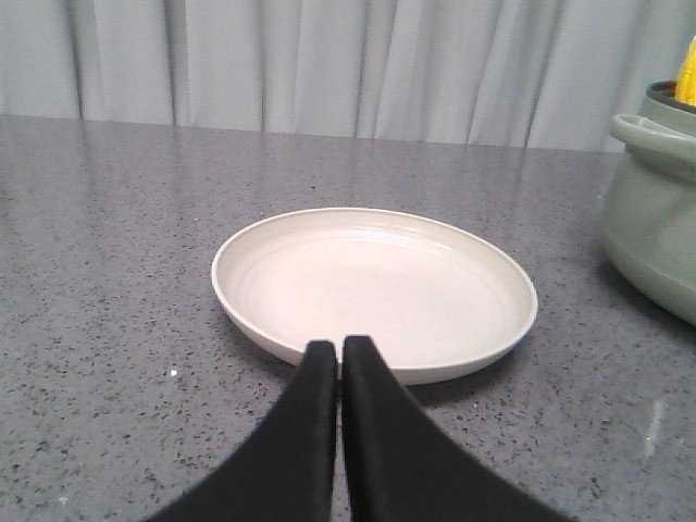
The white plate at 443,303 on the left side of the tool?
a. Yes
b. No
b. No
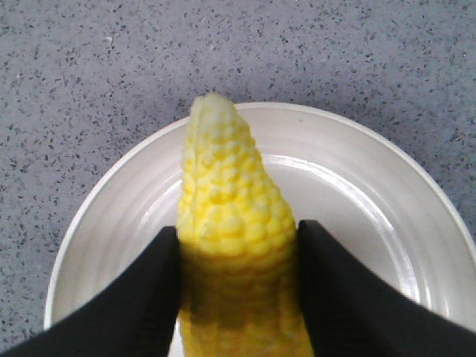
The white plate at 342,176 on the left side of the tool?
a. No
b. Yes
a. No
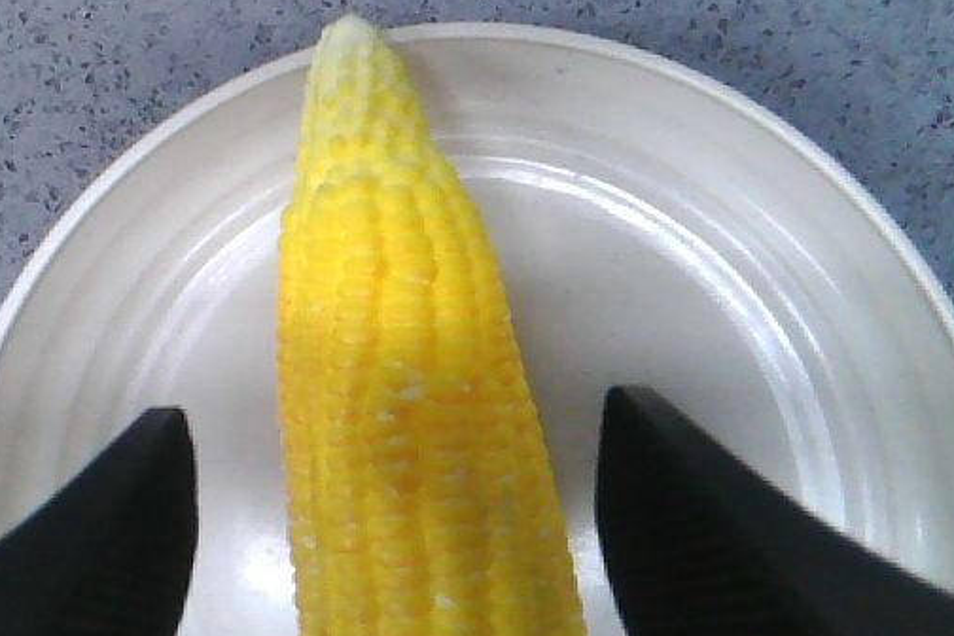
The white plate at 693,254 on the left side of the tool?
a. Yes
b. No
b. No
